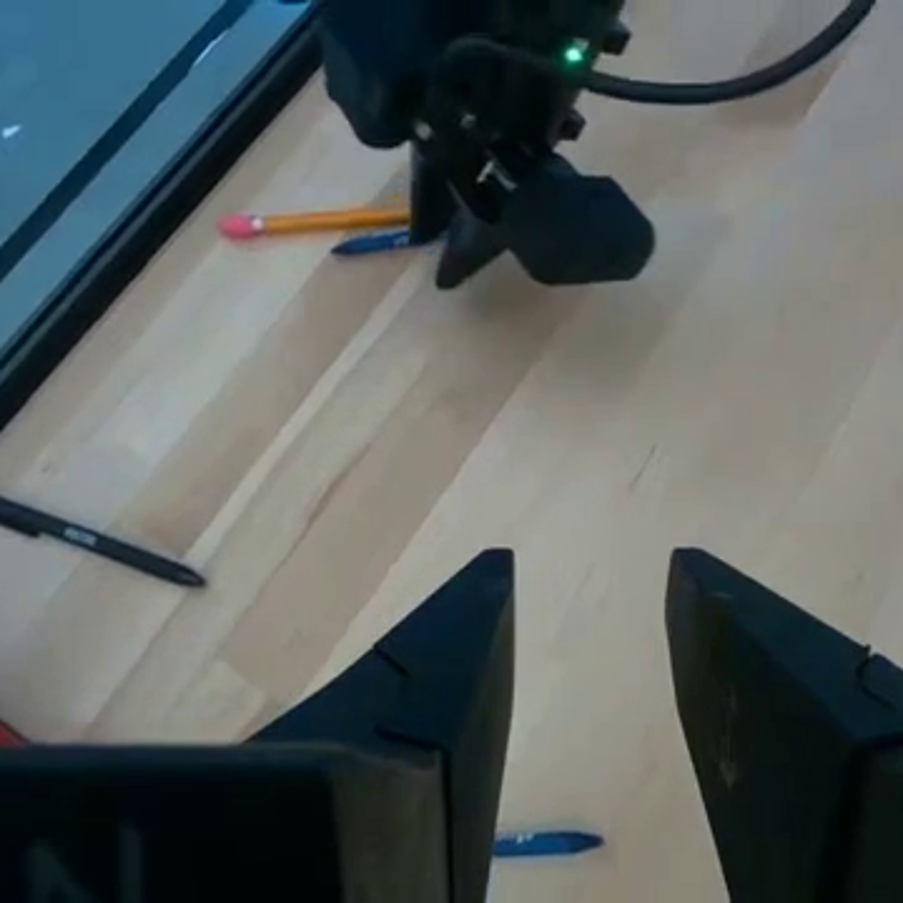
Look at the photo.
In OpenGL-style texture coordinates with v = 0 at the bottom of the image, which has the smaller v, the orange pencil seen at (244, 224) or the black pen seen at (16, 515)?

The black pen.

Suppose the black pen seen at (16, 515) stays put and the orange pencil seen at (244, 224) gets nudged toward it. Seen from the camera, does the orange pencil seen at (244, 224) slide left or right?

Left.

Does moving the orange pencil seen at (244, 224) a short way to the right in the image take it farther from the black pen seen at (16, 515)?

Yes.

